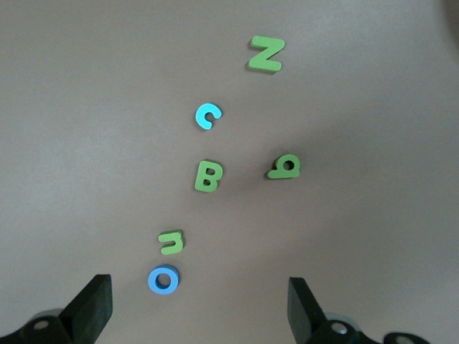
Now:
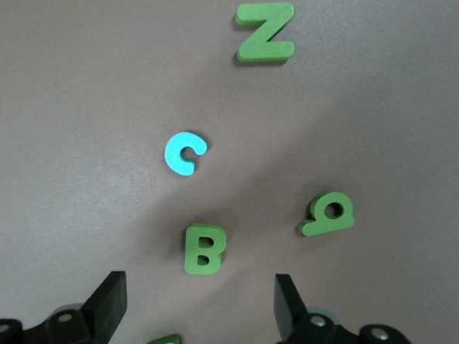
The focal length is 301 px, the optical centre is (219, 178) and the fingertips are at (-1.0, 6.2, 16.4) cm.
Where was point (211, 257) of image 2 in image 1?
[212, 181]
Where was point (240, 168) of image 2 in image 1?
[238, 131]
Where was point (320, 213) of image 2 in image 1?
[280, 165]
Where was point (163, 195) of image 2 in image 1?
[189, 139]
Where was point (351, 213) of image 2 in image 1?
[298, 169]
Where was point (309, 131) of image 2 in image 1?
[283, 116]
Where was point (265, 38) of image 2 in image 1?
[265, 57]
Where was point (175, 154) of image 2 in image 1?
[201, 116]
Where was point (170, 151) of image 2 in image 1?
[199, 113]
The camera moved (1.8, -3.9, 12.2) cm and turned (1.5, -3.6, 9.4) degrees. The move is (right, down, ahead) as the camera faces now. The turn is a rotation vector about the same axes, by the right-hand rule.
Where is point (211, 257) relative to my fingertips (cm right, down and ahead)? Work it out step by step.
Same point in image 1: (212, 181)
Lens distortion: small
With the camera's turn undone = (212, 181) rotated by (-1.5, 3.6, -9.4) degrees = (232, 188)
Shift in y = 188 - 257 = -69 px
Pixels from centre = 188 - 178 = 10 px
Depth = (focal length * move down - pixels from centre * move ahead) / shift = (301 * (-3.9) - 10 * 12.2) / (-69) = (-1173.9 - 122) / (-69) = -1295.9 / (-69) = 18.8 cm
Right of the camera = (x - centre x) * depth / focal length = (211 - 219) * 18.8 / 301 = -0.5 cm
Down from the camera = (y - centre y) * depth / focal length = (257 - 178) * 18.8 / 301 = 4.9 cm
From the fingertips = (right, down, depth) - fingertips = (-0.5, 4.9, 18.8) - (-1.0, 6.2, 16.4) = (0.5, -1.3, 2.4) cm
Is that point where the fingertips would close? no
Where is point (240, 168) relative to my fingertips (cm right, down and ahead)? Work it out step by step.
Same point in image 1: (238, 131)
Lens distortion: small
With the camera's turn undone = (238, 131) rotated by (-1.5, 3.6, -9.4) degrees = (250, 135)
Shift in y = 135 - 168 = -33 px
Pixels from centre = 135 - 178 = -43 px
Depth = (focal length * move down - pixels from centre * move ahead) / shift = (301 * (-3.9) - (-43) * 12.2) / (-33) = (-1173.9 - (-524.6)) / (-33) = -649.3 / (-33) = 19.7 cm
Right of the camera = (x - centre x) * depth / focal length = (240 - 219) * 19.7 / 301 = 1.4 cm
Down from the camera = (y - centre y) * depth / focal length = (168 - 178) * 19.7 / 301 = -0.7 cm
From the fingertips = (right, down, depth) - fingertips = (1.4, -0.7, 19.7) - (-1.0, 6.2, 16.4) = (2.4, -6.9, 3.3) cm
Is that point where the fingertips would close? no
